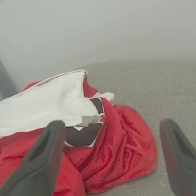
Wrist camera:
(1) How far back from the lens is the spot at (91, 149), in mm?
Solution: About 223 millimetres from the camera.
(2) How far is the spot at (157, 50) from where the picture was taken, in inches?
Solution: Approximately 23.0 inches.
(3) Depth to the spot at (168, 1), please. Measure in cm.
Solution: About 51.2 centimetres from the camera.
